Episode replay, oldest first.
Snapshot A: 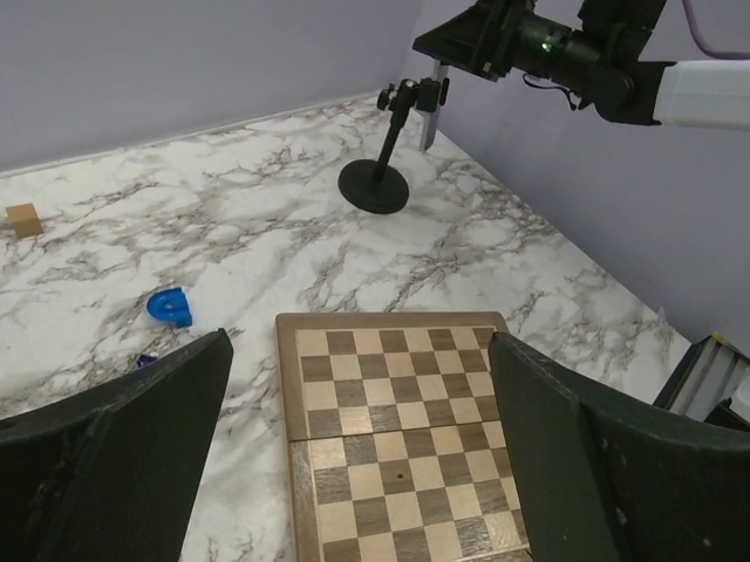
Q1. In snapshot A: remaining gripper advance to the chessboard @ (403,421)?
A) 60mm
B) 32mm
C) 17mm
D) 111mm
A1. D

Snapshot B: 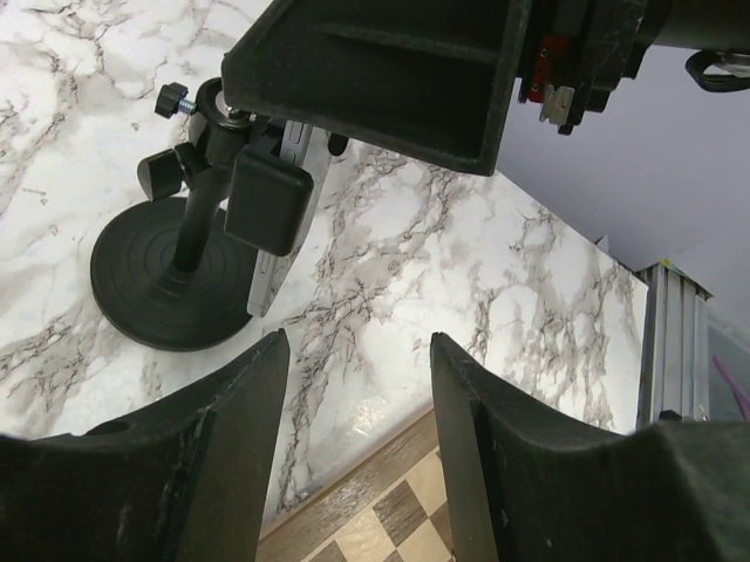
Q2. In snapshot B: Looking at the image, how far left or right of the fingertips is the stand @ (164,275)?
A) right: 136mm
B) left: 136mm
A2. B

